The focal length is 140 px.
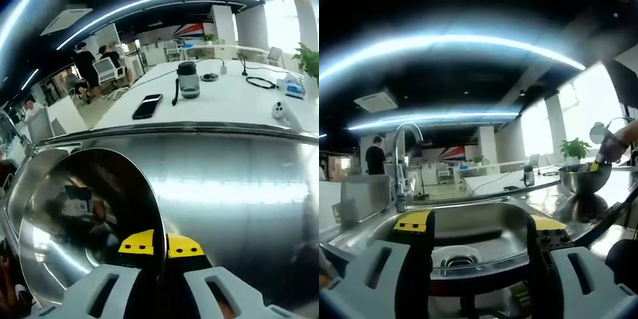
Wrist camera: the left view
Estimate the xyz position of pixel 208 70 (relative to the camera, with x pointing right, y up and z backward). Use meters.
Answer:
(0.287, 0.529, -0.674)

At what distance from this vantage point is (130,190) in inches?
5.87

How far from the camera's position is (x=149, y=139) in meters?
0.290

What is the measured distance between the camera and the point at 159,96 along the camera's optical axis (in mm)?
516

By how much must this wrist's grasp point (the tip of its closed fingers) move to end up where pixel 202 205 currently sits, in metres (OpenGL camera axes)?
(0.042, -0.001, -0.048)

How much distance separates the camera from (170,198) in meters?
0.192

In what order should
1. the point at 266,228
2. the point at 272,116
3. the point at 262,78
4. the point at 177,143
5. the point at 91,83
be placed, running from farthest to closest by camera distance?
the point at 91,83
the point at 262,78
the point at 272,116
the point at 177,143
the point at 266,228

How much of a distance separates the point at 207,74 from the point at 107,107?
2465mm

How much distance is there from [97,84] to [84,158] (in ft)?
11.621

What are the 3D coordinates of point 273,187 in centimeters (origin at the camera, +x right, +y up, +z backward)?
(16.8, -4.1, -15.4)

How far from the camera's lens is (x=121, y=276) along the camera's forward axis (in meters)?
0.047

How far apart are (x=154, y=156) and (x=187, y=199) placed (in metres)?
0.103

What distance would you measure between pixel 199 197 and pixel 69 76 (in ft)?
14.434

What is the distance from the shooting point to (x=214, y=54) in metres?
2.444

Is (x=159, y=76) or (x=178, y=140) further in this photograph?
(x=159, y=76)

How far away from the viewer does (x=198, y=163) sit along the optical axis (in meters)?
0.220

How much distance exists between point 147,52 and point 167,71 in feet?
13.396

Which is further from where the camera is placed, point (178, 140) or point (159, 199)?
point (178, 140)

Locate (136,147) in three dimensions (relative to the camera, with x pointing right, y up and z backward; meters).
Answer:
(-0.047, 0.025, -0.283)

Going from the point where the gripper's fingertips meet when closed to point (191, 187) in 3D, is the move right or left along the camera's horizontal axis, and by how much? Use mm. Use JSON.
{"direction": "right", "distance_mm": 31}

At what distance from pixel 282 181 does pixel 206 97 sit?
0.394 meters

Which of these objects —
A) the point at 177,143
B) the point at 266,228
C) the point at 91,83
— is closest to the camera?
the point at 266,228

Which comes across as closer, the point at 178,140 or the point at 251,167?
the point at 251,167

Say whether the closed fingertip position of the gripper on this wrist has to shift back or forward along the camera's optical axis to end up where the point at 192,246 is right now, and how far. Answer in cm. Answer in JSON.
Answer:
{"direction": "back", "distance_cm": 4.6}

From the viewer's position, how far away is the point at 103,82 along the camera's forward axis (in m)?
2.603

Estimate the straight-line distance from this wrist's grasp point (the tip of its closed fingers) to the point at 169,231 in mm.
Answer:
47

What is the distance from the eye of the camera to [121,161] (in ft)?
0.461
